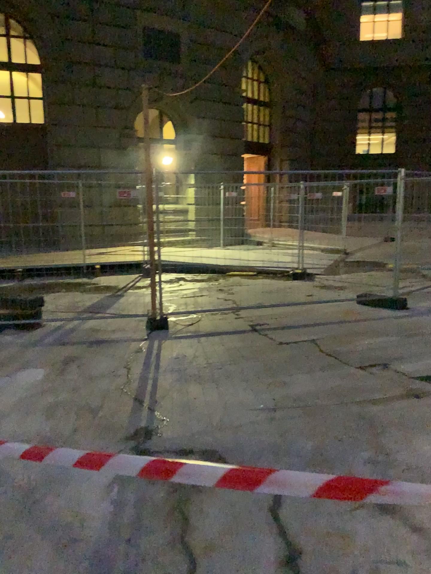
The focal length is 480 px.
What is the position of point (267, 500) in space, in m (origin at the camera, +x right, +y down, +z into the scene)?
(0.27, 1.15, 2.49)

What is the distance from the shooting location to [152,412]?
3568 millimetres

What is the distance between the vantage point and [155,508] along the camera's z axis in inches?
94.6

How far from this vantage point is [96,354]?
4965 mm

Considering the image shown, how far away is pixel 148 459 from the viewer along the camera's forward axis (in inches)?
42.2

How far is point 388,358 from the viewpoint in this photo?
4.77 metres

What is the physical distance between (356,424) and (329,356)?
5.37 feet

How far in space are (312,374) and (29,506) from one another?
269 centimetres

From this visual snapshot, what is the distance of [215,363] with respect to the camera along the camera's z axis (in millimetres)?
4719

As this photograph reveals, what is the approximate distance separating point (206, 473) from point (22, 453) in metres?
0.55

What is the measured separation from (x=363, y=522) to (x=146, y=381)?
236 centimetres

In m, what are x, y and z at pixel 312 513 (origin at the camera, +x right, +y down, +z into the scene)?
(0.48, 1.16, 2.37)

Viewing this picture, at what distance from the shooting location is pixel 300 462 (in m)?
2.89

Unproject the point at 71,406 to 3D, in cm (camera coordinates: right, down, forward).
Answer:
(-111, 98, 372)

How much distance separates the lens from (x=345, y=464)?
9.34ft

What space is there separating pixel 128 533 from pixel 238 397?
175 centimetres

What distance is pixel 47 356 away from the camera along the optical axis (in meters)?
4.90
